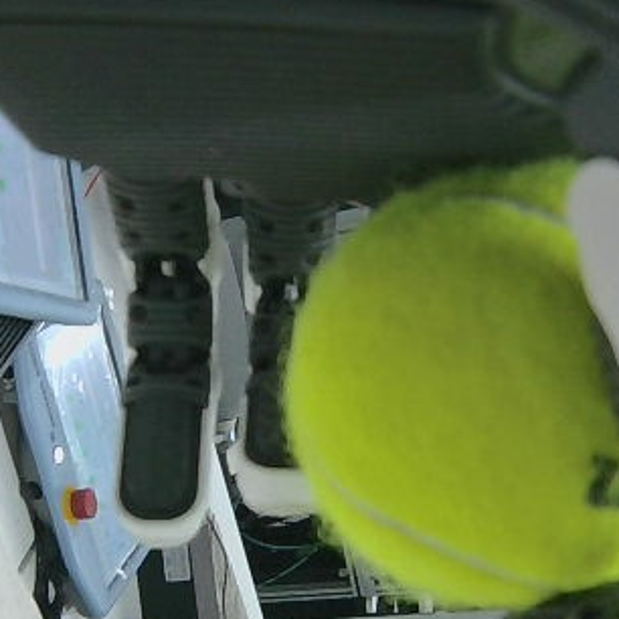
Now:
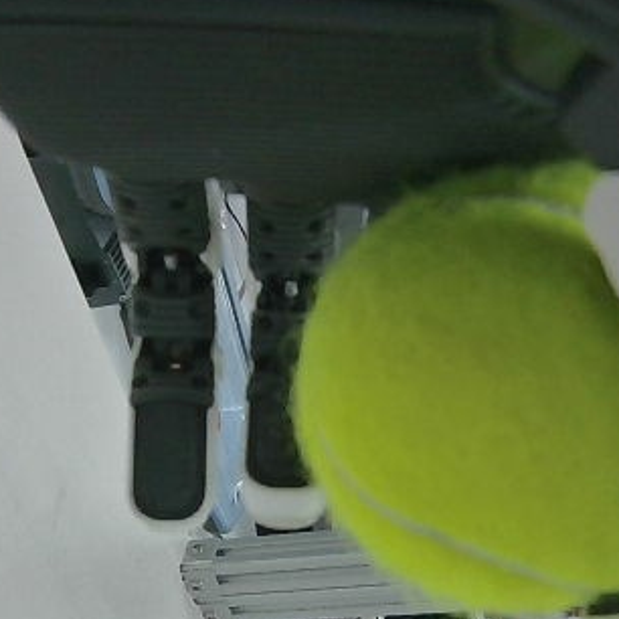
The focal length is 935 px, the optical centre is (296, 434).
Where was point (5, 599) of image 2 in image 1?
out of view
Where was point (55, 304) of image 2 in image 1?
out of view
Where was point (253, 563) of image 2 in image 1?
out of view
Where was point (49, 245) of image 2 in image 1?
out of view
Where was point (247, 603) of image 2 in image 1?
out of view
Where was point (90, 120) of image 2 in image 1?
on the gripper
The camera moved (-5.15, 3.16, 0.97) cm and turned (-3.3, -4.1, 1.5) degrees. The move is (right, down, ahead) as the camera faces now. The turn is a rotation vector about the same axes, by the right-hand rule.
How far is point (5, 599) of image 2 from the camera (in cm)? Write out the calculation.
Same point in image 1: out of view, so can't triangulate
Depth ≈ 47.9 cm
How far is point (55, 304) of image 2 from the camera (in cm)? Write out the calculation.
Same point in image 1: out of view, so can't triangulate
Depth ≈ 55.9 cm
